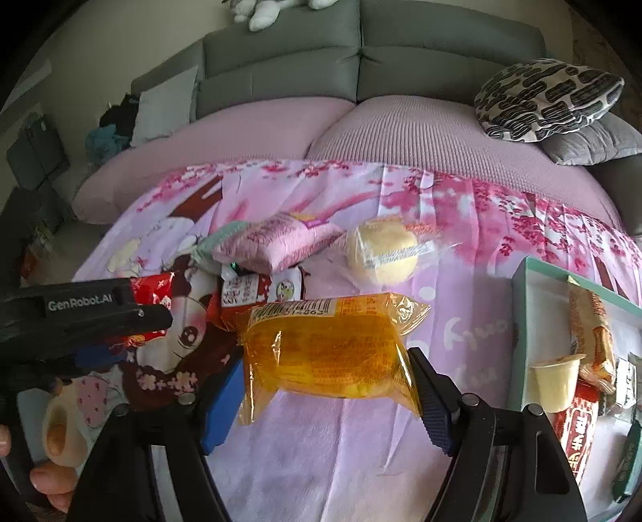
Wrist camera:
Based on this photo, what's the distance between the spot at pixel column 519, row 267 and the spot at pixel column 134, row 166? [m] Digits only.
1.075
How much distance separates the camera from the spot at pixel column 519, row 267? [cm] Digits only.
16.7
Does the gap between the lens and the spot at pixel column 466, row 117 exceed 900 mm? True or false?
false
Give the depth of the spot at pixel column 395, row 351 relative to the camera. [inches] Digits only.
3.8
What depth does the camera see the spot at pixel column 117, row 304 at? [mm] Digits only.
90
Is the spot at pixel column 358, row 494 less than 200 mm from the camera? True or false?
true
